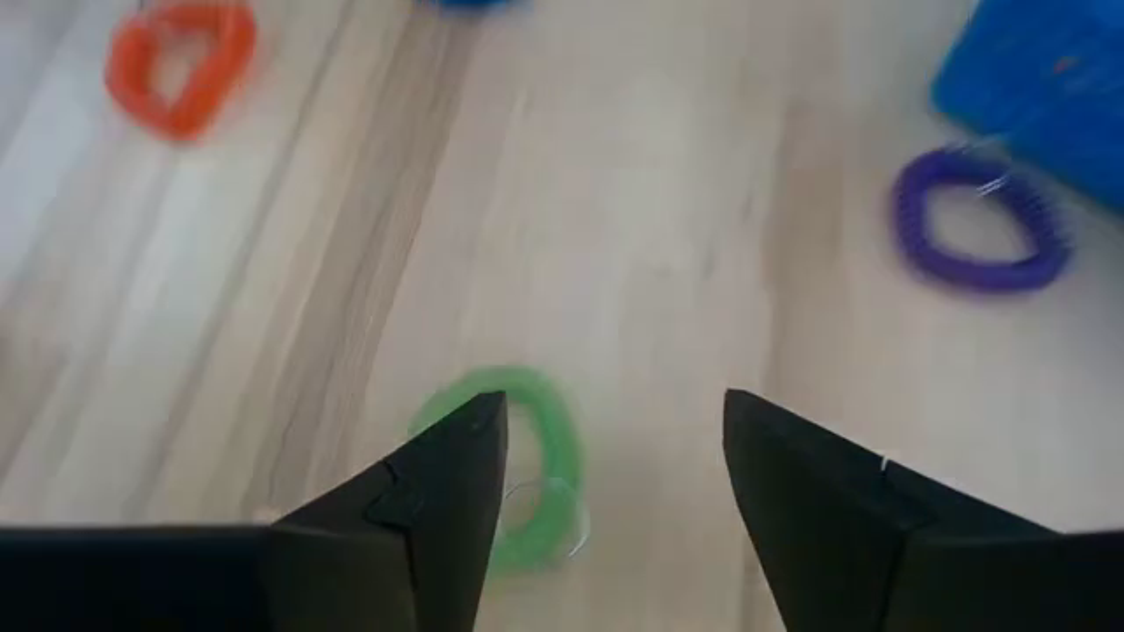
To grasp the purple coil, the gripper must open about 5.5 cm.
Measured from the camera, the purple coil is 18.5 cm away.
